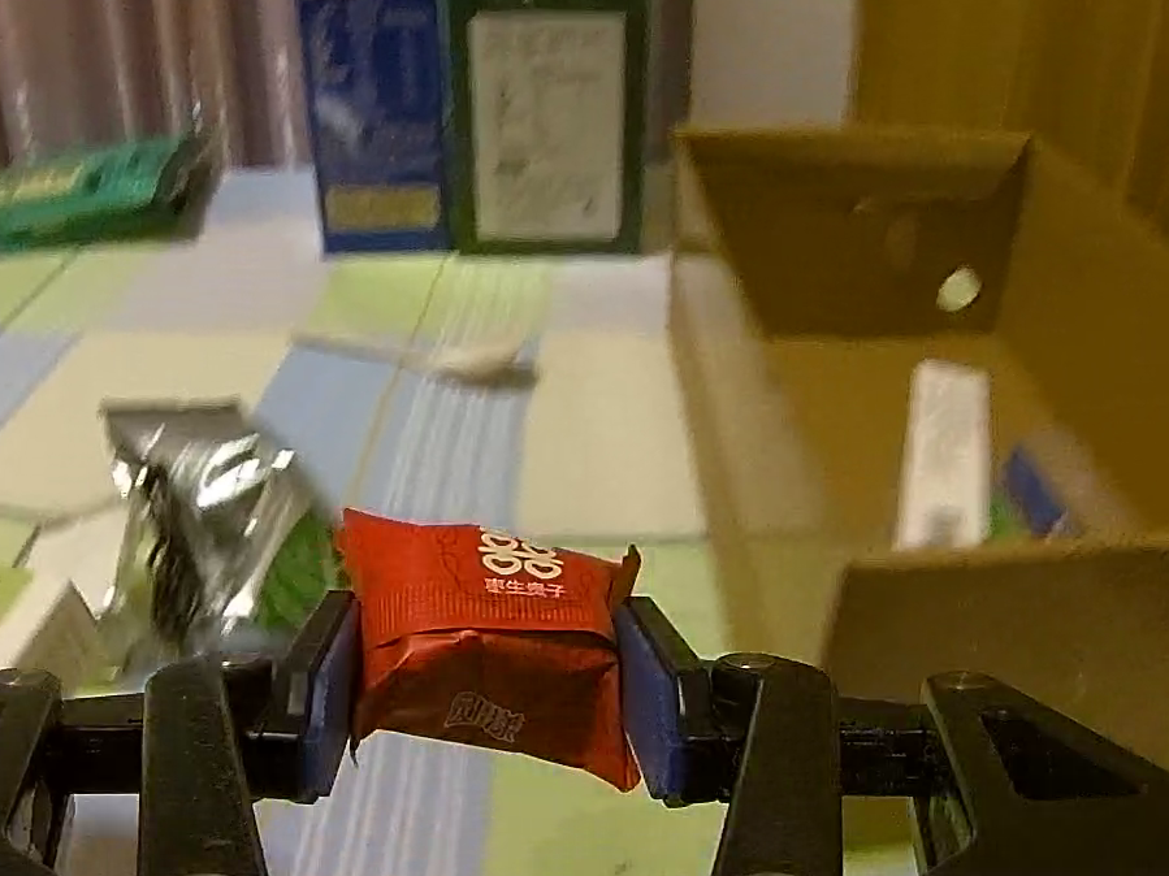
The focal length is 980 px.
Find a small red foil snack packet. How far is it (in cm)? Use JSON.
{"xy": [492, 645], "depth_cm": 12.9}
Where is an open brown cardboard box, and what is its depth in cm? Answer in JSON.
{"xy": [1077, 632], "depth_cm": 22.0}
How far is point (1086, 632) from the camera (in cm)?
21.9
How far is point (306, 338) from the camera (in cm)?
57.6
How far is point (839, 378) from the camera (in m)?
0.517
